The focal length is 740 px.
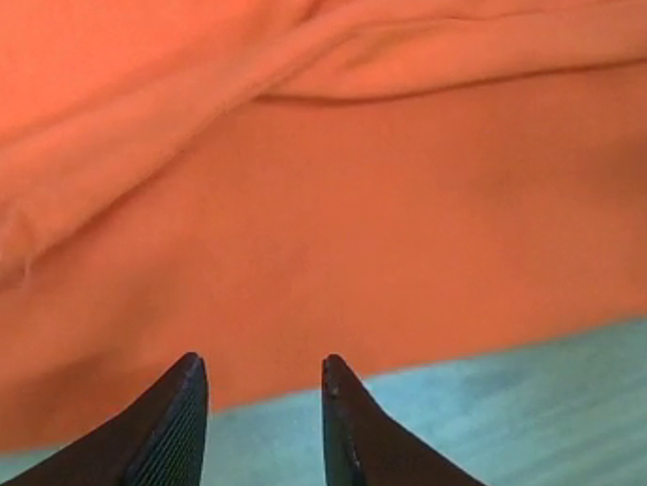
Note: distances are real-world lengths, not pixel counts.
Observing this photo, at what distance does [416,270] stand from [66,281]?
95mm

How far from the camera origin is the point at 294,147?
200 millimetres

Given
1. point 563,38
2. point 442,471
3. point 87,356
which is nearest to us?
point 442,471

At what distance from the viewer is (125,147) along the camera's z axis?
0.595ft

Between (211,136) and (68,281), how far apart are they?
2.06 inches

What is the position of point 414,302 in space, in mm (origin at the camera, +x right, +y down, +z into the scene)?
(26, 17, 211)

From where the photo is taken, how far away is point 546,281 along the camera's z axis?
22.5 centimetres

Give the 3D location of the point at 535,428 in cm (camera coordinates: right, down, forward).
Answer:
(6.7, 5.9, 23.3)

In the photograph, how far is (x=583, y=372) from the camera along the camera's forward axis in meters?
0.238

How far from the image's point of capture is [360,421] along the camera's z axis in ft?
0.341

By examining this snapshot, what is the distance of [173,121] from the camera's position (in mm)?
186

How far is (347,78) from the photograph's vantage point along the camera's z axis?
0.205m

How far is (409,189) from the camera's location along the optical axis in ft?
0.688

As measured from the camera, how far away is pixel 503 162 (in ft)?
0.725

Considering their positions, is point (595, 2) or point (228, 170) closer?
point (228, 170)

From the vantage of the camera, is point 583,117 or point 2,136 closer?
point 2,136

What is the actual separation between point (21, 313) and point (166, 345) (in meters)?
0.036

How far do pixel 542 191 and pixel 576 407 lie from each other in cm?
7.1

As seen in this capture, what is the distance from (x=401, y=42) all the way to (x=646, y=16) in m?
0.083

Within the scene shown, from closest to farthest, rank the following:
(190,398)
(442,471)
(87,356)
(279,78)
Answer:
(442,471), (190,398), (87,356), (279,78)

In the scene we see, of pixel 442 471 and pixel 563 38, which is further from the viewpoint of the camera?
pixel 563 38

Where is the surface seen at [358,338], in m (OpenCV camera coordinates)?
(0.010, 0.027, 0.205)
